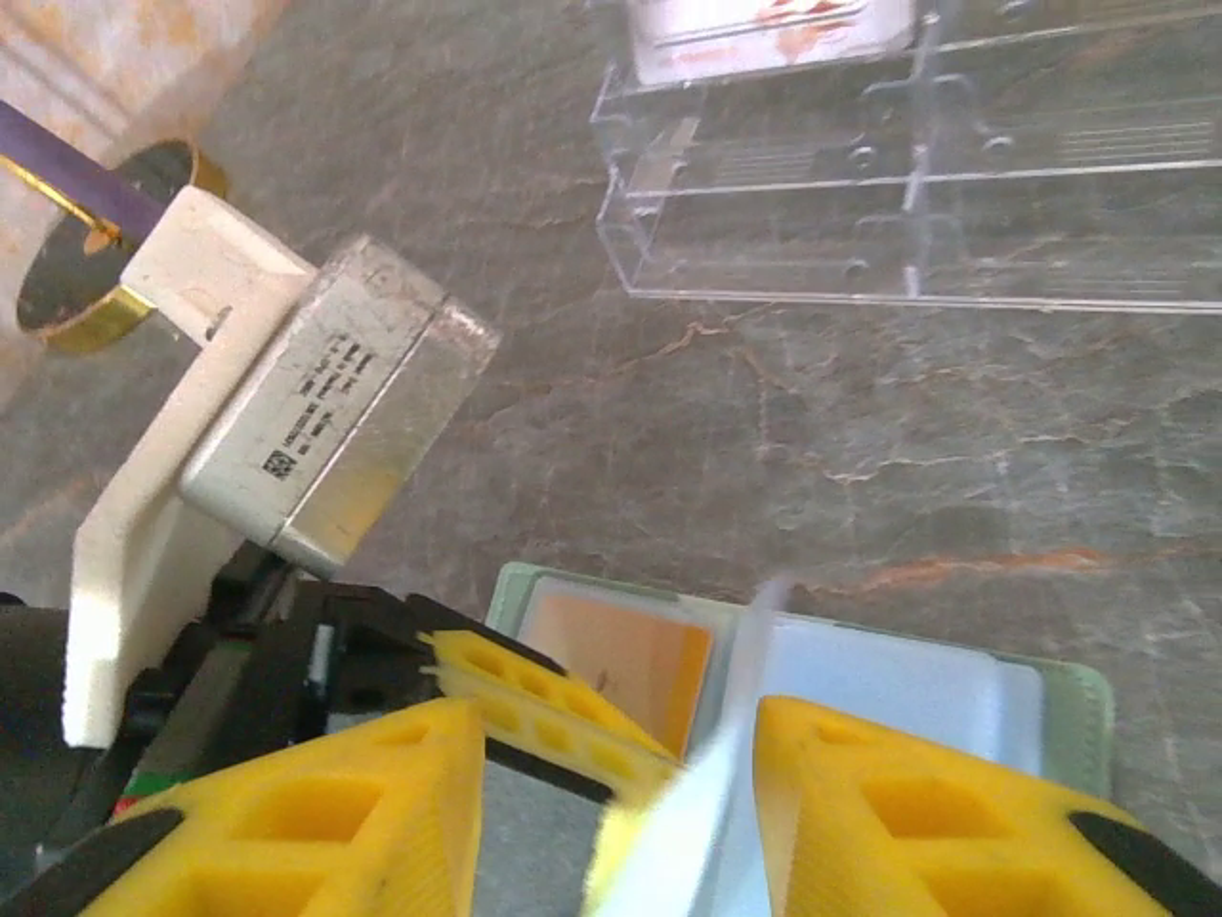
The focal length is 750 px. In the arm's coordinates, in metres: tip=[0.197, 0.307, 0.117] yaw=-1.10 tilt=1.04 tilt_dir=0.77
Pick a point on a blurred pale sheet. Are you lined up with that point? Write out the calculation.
Blurred pale sheet: at (716, 765)
Spot straight below the gripper: (818, 798)
Offset right in the picture ≈ -0.021 m
Offset up in the picture ≈ 0.007 m
Picture right, in the arm's axes = (cos(yaw), sin(yaw)) = (cos(-1.10), sin(-1.10)) = (0.454, -0.891)
Picture up, in the arm's axes = (-sin(yaw), cos(yaw)) = (0.891, 0.454)
Move = offset right × picture right + offset up × picture up = -0.021 × (0.454, -0.891) + 0.007 × (0.891, 0.454) = (-0.003, 0.022) m
Goal = tip + move = (0.197, 0.307) + (-0.003, 0.022) = (0.194, 0.329) m
Length of the move = √((-0.003)² + 0.022²) = 0.022 m
Lined up (within 0.02 m)? 0.022 ≥ 0.02, so no
